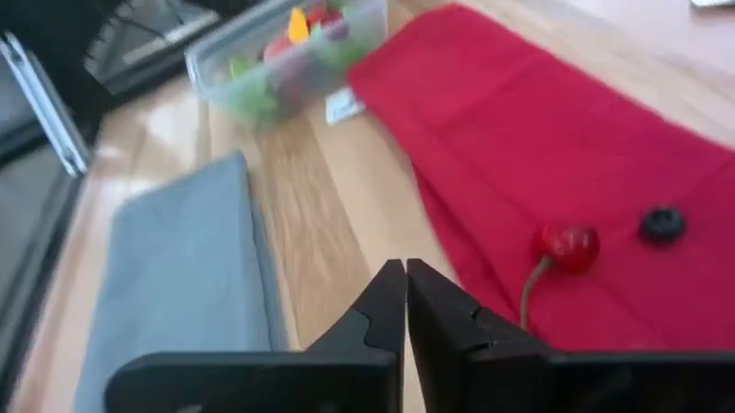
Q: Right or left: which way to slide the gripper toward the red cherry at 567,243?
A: Right
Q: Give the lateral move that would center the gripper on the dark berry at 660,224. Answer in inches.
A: Right: 4.3 in
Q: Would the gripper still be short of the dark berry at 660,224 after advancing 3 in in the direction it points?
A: No
